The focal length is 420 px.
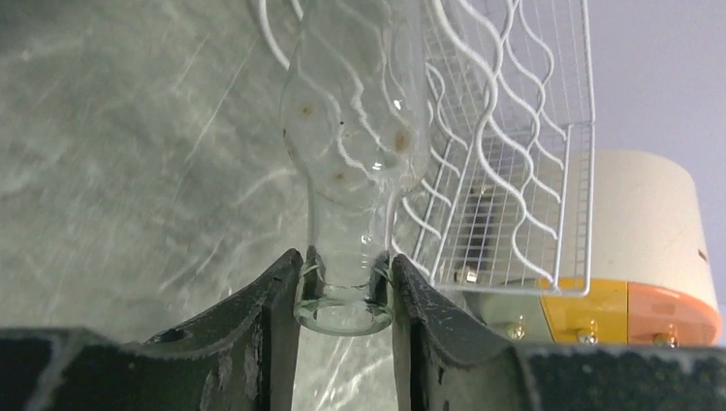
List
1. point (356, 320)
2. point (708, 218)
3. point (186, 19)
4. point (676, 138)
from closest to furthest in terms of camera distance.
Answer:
1. point (356, 320)
2. point (186, 19)
3. point (676, 138)
4. point (708, 218)

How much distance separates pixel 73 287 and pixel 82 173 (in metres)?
0.042

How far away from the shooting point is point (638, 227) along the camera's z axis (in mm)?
404

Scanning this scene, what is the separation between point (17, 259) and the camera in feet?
0.454

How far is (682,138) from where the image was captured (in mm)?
578

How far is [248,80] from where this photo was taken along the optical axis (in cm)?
22.7

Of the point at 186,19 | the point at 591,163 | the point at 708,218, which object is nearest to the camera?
the point at 186,19

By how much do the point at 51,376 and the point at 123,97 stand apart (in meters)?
0.163

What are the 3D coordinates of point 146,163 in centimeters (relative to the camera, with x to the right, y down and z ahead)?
(-9.2, -1.8, 17.7)

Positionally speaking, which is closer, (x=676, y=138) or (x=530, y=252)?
(x=530, y=252)

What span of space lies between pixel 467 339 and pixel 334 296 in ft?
0.201

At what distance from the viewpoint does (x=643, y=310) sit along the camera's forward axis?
39.8 cm

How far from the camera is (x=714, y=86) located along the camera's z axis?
50.7 cm

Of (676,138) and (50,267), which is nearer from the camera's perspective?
(50,267)

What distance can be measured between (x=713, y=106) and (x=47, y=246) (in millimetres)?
694

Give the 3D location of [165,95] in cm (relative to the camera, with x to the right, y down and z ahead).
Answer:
(-8.8, -4.9, 18.6)

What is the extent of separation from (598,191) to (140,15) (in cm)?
43.8

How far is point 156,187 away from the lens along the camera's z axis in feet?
0.594

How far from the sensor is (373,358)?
1.086ft

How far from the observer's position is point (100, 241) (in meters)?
0.161

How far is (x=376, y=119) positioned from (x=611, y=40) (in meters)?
0.491

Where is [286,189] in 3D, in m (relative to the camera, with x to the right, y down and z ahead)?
(-0.046, -0.009, 0.251)

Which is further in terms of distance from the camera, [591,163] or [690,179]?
[690,179]
